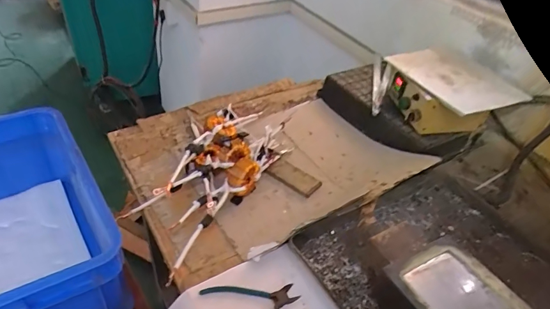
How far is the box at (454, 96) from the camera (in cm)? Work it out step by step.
Opposite edges: (379, 96), (520, 89)
True size ≈ 32.0 cm
Size in pixels = √((520 − 379)² + (96 − 89)²) = 141 px
Focal length ≈ 390 px
Depth = focal length × true size / size in pixels = 390 × 32.0 / 141 = 88.5 cm
